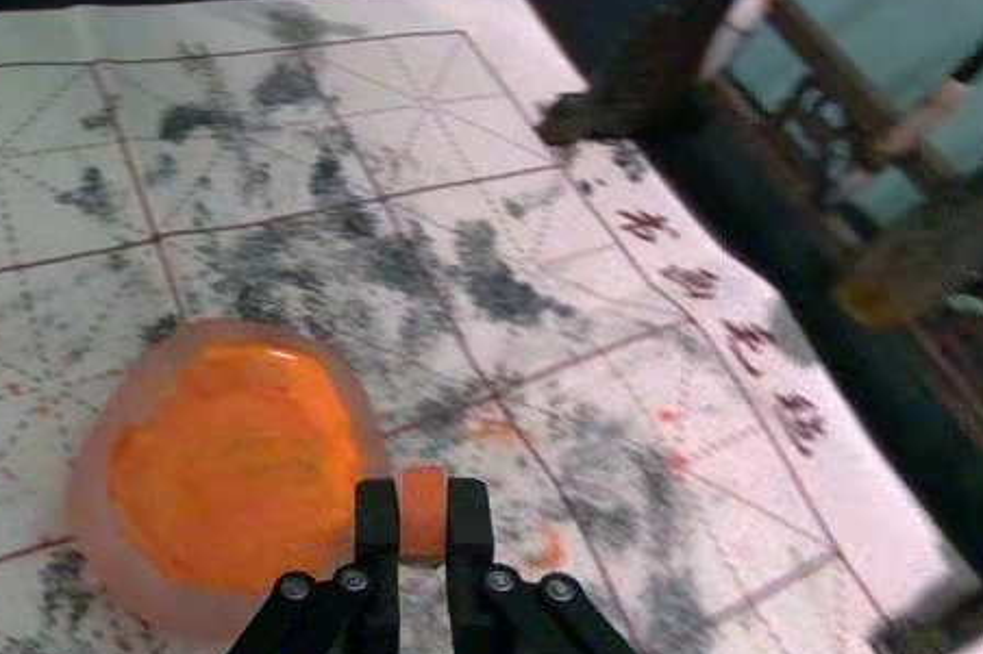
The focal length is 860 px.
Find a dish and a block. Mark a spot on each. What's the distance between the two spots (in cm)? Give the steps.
Dish: pixel (135, 520), depth ≈ 24.1 cm
Block: pixel (422, 516), depth ≈ 15.0 cm
Offset across the image ≈ 8.3 cm
Depth offset = 24.1 - 15.0 = 9.1 cm
Total distance = sqrt(offset across the image^2 + depth offset^2) = sqrt(8.3^2 + 9.1^2) = 12.3 cm
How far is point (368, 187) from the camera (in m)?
0.368
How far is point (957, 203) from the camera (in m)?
0.267
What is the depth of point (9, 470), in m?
0.256
